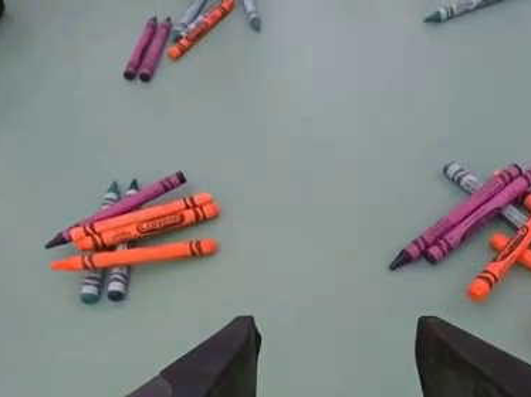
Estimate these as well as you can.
- Going from the bottom of the image toward the top, which do you get to later: the purple-pink crayon located at 173,179 or the purple wax crayon located at 149,30?
1. the purple-pink crayon
2. the purple wax crayon
- 2
- I want to add a text label beside the purple wax crayon located at 149,30 on its side facing the gripper. Should it go to the right or left of the purple wax crayon located at 149,30?
1. left
2. right
- 2
- Suppose a grasp at the current spot misses the purple-pink crayon located at 173,179. Seen from the camera, which side of the purple-pink crayon located at 173,179 did the empty grasp land on, left or right?
1. left
2. right
- 2
- Seen through the back of a slide of this image, which side holds the purple wax crayon located at 149,30, left or right?
1. left
2. right
- 2
